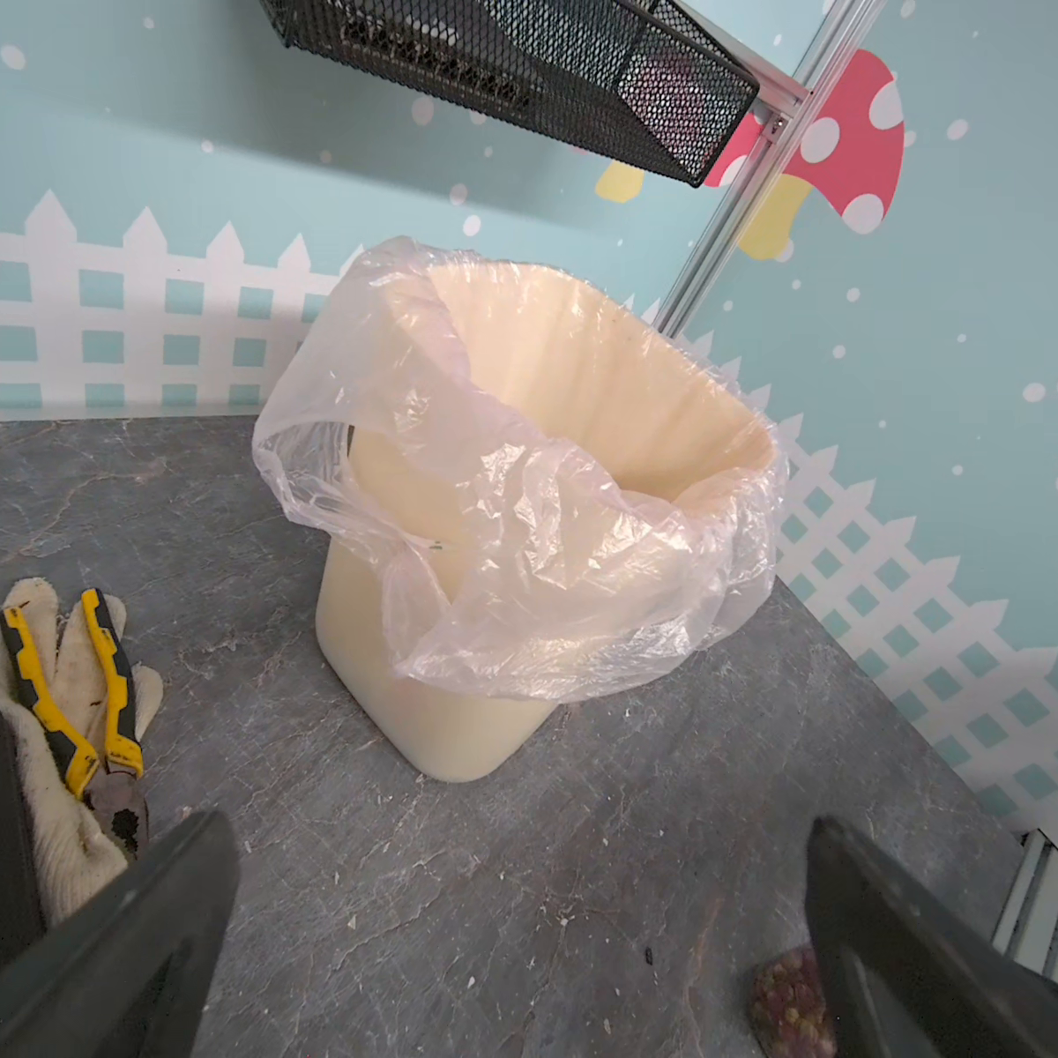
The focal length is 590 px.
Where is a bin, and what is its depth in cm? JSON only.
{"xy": [534, 472], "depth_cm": 21.2}
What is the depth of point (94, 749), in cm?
32.7
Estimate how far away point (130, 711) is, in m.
0.345
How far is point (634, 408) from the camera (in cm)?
42.9
